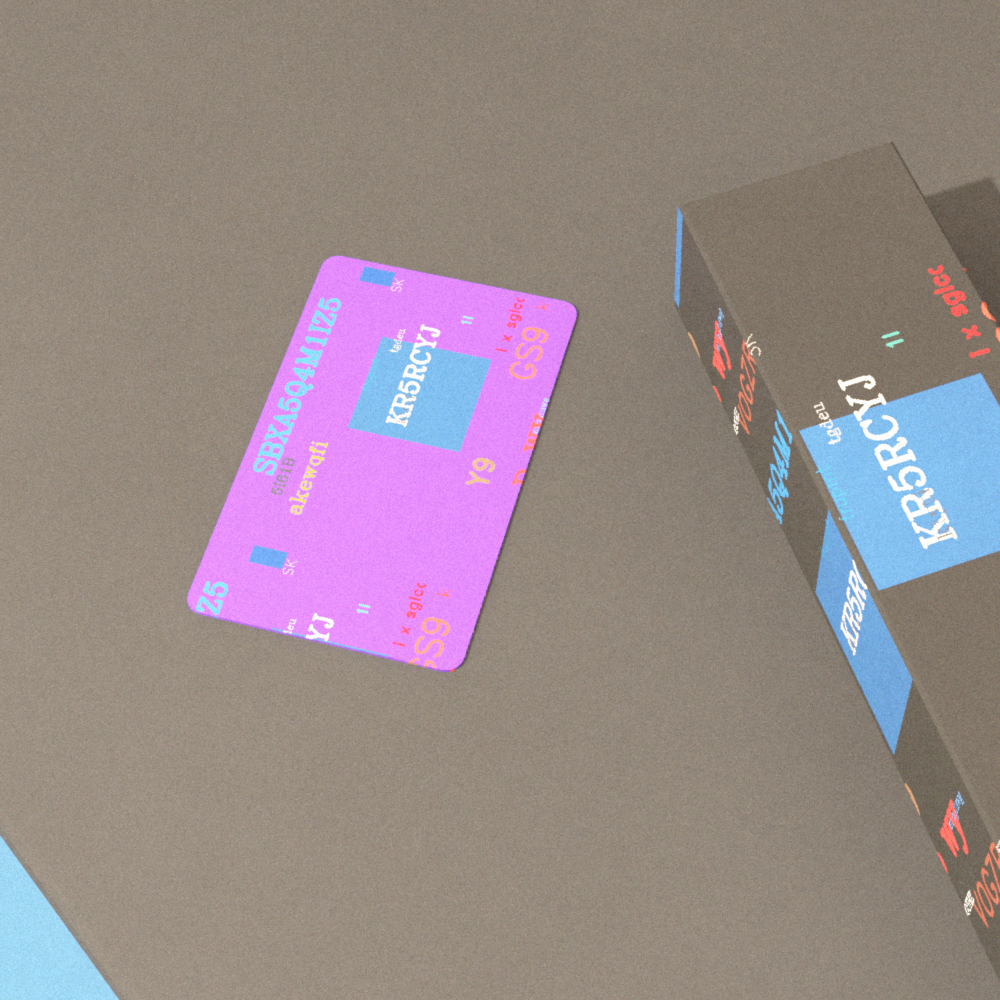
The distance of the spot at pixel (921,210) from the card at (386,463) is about 11 cm.
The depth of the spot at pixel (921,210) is 42 cm.
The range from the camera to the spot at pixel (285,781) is 40 cm.
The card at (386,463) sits 43 cm from the camera.
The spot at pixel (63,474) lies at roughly 43 cm from the camera.
